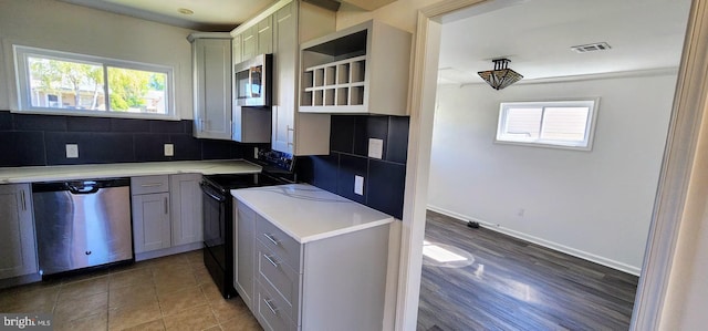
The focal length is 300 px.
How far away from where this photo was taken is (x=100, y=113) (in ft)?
9.55

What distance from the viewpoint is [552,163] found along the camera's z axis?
3.87m

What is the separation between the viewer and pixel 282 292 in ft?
5.39

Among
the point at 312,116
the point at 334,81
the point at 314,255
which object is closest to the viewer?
the point at 314,255

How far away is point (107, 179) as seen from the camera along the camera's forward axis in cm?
256

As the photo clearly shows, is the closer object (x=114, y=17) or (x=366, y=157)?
(x=366, y=157)

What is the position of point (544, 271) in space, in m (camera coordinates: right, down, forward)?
(2.04, 1.14, 3.20)

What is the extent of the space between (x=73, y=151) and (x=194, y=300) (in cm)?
193

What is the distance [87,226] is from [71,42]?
5.46 ft

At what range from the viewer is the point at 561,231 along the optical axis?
151 inches

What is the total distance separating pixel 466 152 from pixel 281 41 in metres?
3.67

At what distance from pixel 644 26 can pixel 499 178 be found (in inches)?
107

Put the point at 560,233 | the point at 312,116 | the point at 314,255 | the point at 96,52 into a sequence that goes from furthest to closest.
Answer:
the point at 560,233, the point at 96,52, the point at 312,116, the point at 314,255

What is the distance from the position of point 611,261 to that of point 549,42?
2.72 m

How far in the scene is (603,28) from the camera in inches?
81.7

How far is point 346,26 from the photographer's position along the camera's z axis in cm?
205

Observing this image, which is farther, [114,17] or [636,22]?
[114,17]

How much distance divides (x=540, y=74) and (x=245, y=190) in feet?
12.1

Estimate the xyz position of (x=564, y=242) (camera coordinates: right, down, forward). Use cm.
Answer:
(268, 99, 381)

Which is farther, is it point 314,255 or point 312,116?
point 312,116

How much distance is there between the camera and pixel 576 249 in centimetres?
371

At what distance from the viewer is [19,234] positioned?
91.8 inches

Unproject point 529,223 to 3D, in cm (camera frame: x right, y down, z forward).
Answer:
(241, 79, 412)
